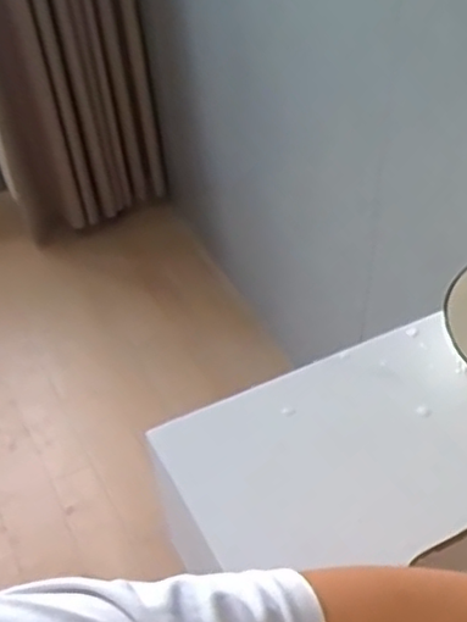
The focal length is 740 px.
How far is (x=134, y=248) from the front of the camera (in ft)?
6.365

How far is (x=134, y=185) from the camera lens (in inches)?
76.27

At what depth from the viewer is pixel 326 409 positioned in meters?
0.534

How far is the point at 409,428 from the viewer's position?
517mm

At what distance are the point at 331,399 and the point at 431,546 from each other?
136 mm

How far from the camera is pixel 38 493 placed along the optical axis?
4.933 feet

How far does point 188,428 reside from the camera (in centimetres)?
53.5

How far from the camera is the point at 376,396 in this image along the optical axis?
53.6 centimetres

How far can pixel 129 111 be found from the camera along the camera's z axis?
1866 millimetres

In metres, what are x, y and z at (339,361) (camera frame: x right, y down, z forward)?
(0.082, 0.040, 0.563)

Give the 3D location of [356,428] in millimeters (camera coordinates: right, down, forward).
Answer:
(90, 87, 526)

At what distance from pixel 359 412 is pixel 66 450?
1.192 m

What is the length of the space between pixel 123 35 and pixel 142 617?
167.8 centimetres

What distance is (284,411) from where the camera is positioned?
1.749 ft

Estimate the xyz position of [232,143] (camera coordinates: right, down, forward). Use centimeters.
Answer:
(0.7, -41.1, 196.4)
